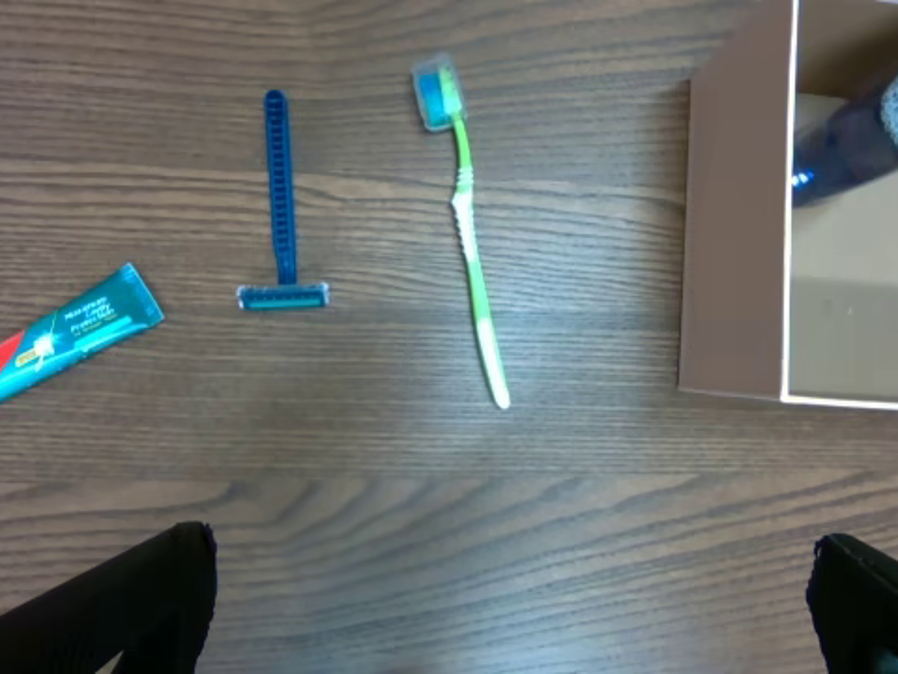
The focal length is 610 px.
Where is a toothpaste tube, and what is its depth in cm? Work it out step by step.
Location: (113, 311)
Edges: (16, 334), (40, 380)
Size in the image = sqrt((40 - 16)^2 + (380 - 334)^2) = 52 px
Physical size ≈ 2.5 cm
Distance from the camera = focal length * physical size / size in the image = 610 * 2.5 / 52 = 29.3 cm
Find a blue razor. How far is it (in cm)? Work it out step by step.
Location: (287, 296)
Edges: (283, 92), (283, 307)
Size in the image = 307 - 92 = 215 px
Physical size ≈ 11.3 cm
Distance from the camera = focal length * physical size / size in the image = 610 * 11.3 / 215 = 32.1 cm
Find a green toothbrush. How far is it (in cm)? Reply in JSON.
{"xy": [436, 85], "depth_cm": 32.1}
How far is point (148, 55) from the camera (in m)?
0.312
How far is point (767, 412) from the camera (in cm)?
35.3
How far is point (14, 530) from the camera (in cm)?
29.2
